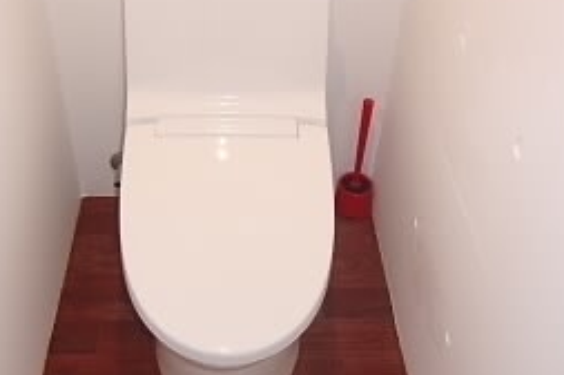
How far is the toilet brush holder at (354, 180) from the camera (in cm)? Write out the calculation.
Opposite edges: (364, 98), (356, 219)
Real size across the view ~ 31.7 cm
Apparent size = sqrt((364 - 356)**2 + (219 - 98)**2) = 121 px
Focal length ~ 660 px
Depth = focal length * real size / apparent size = 660 * 31.7 / 121 = 172.9 cm
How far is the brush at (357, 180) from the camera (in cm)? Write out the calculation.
Opposite edges: (364, 98), (360, 219)
Real size across the view ~ 31.7 cm
Apparent size = sqrt((364 - 360)**2 + (219 - 98)**2) = 121 px
Depth = focal length * real size / apparent size = 660 * 31.7 / 121 = 172.9 cm
